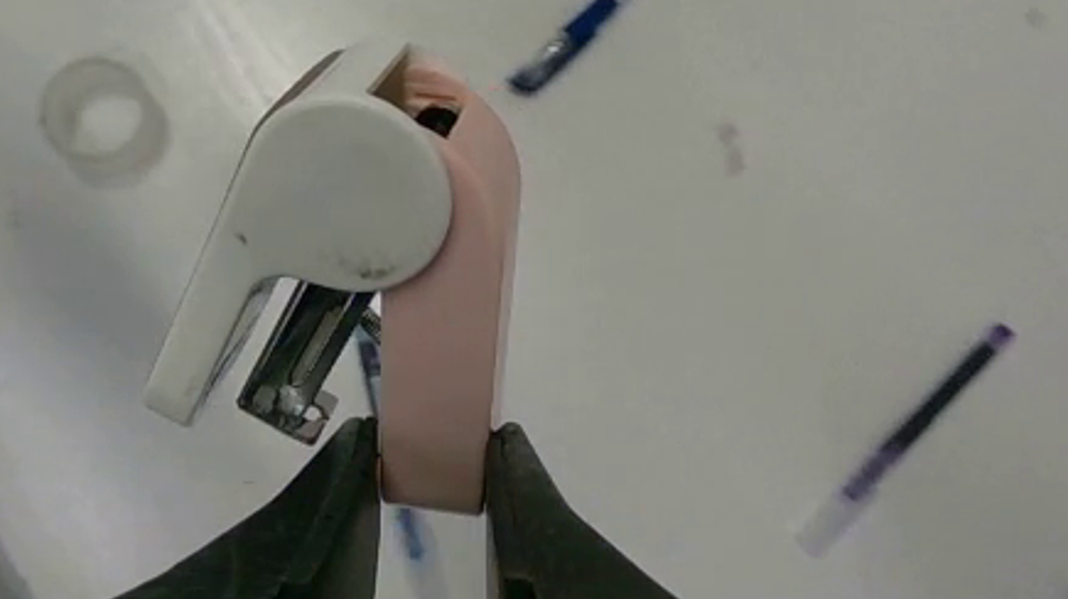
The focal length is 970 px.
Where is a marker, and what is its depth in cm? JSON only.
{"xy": [850, 499], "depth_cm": 44.6}
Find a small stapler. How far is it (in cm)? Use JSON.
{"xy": [376, 185], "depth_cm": 11.7}
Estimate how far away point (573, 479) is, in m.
0.44
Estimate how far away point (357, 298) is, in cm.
13.5
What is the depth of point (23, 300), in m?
0.44
